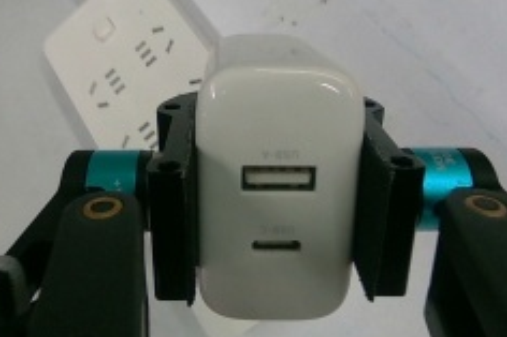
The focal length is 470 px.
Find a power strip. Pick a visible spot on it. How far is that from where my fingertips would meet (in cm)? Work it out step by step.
Where the fingertips would meet: pixel (252, 138), depth ~ 11.2 cm
Power strip: pixel (127, 50), depth ~ 28.0 cm
Ahead = object depth - fingertip depth = 28.0 - 11.2 = 16.8 cm
Right of the fingertips ~ -6.1 cm
Down from the fingertips ~ -4.0 cm
Straight-line distance = sqrt(ahead**2 + right**2 + down**2) = sqrt(16.8**2 + (-6.1)**2 + (-4.0)**2) = 18.3 cm
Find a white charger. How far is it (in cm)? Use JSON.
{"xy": [282, 108], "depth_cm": 8.4}
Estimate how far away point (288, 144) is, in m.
0.086
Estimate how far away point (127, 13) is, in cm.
28.6
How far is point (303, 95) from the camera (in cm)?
8.4
